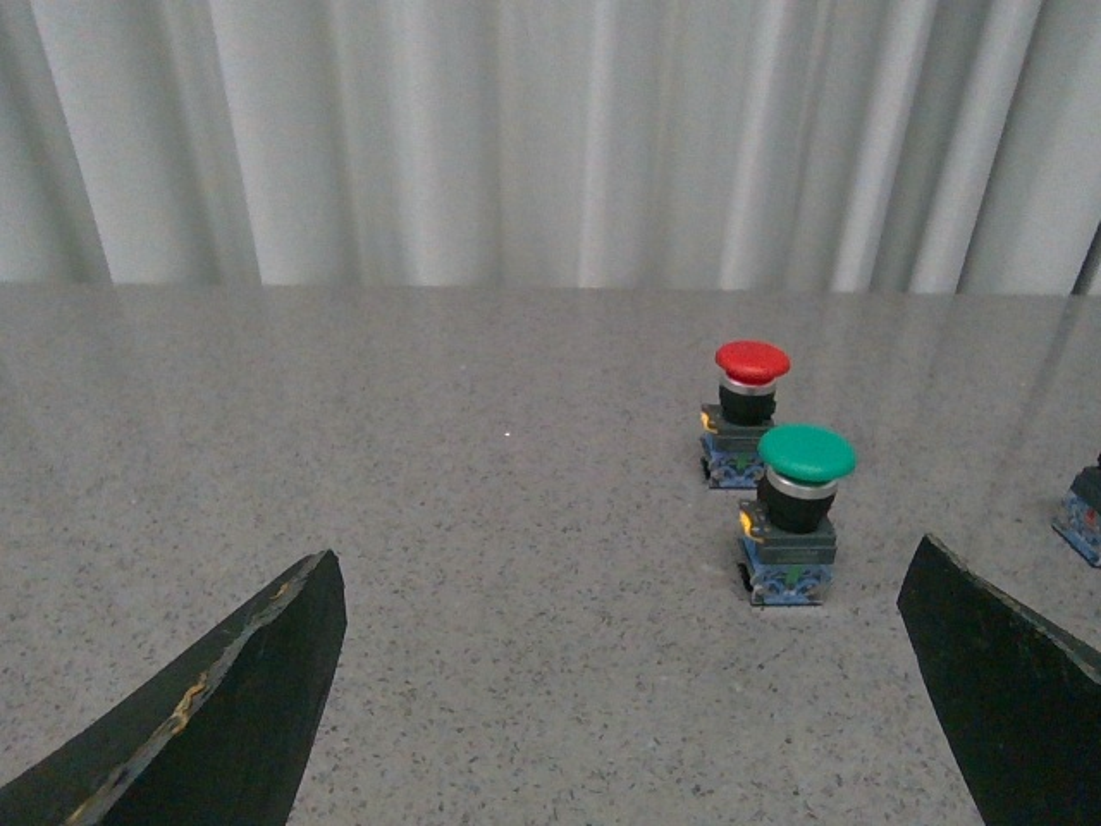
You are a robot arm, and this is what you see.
Prompt: Does the red-capped switch seen at (750, 362) have a width larger than 0.76 inches?
Response: yep

